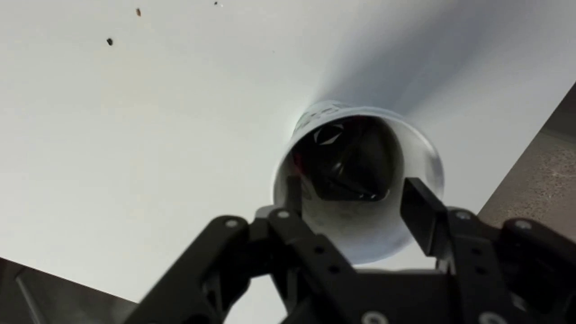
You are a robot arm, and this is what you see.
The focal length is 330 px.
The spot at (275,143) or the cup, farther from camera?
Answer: spot at (275,143)
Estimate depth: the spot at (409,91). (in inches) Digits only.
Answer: 10.4
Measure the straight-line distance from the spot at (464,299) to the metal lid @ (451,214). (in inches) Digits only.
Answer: not in this picture
